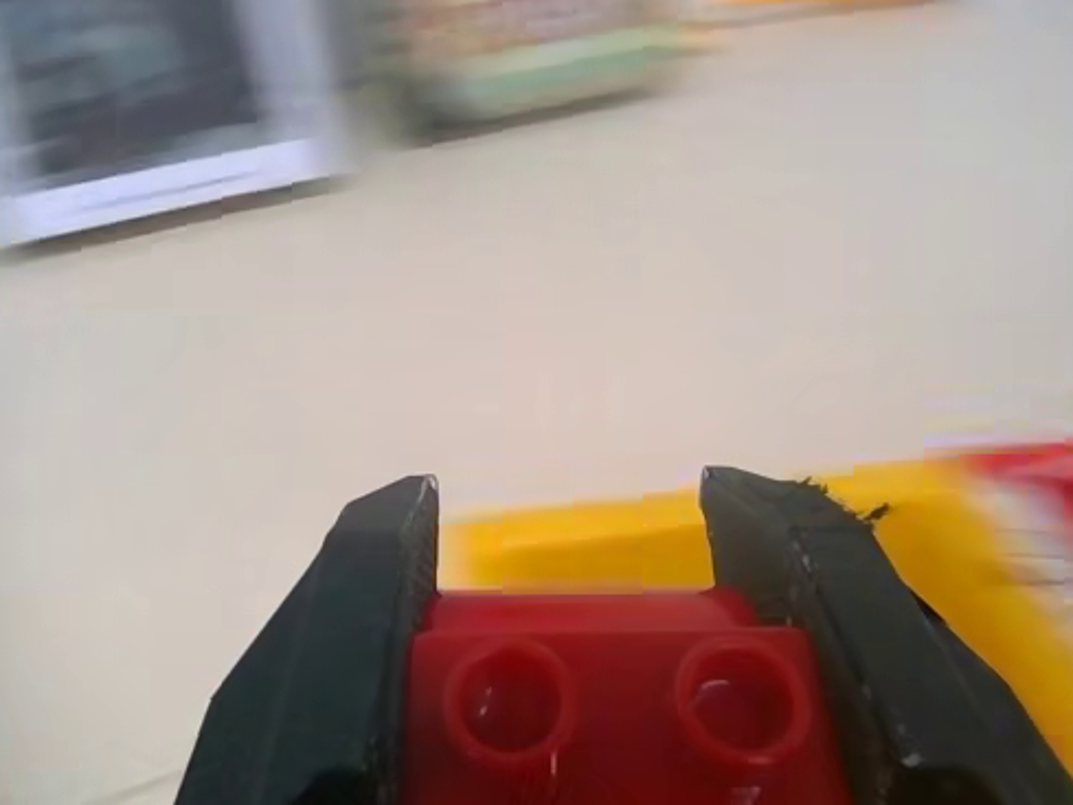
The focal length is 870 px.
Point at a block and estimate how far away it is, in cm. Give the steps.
Location: (617, 771)
Edges: (407, 768), (841, 768)
Size in the image = 841 - 407 = 434 px
Real size ≈ 3.2 cm
Depth = focal length * real size / size in the image = 870 * 3.2 / 434 = 6.4 cm
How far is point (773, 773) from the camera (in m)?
0.063
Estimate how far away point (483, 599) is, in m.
0.081
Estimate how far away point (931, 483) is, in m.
0.193
